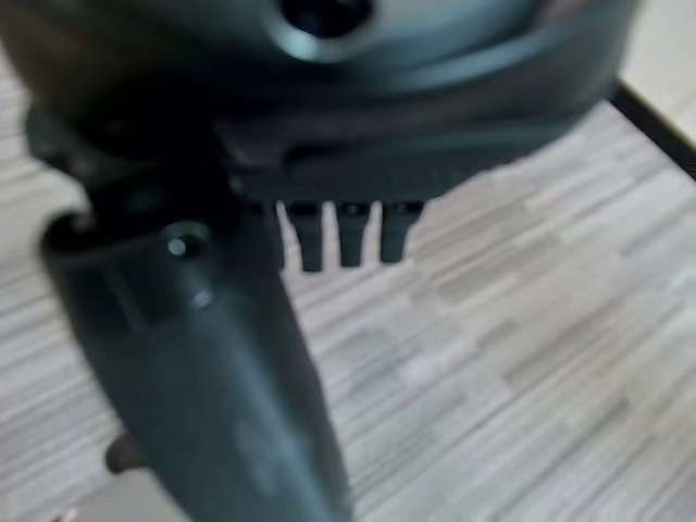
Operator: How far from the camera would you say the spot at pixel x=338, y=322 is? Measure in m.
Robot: 0.564 meters
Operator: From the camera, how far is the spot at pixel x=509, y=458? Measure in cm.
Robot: 50.1 centimeters
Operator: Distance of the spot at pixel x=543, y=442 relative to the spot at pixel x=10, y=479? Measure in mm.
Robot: 767 millimeters
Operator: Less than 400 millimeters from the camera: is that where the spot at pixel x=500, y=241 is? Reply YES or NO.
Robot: NO
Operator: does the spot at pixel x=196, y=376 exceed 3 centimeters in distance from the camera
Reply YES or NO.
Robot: YES
